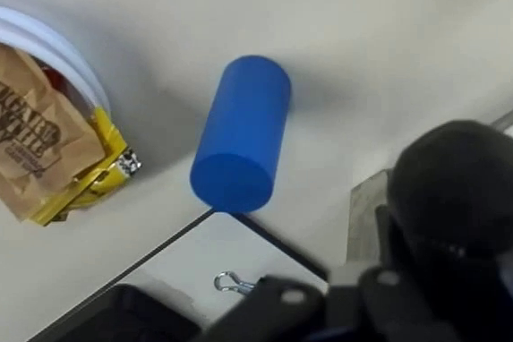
> What's the minimum gripper opening that fits around the blue cylinder in m? A rough figure will do.
About 0.03 metres, judging by the image.
> What's the camera depth reading for the blue cylinder in m? A rough figure will do.
It's 0.22 metres away.
